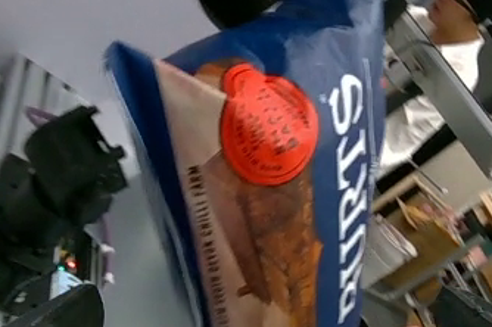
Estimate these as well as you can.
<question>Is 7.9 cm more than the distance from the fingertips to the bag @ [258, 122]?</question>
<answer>Yes.</answer>
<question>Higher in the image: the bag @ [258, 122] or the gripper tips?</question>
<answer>The bag @ [258, 122].</answer>
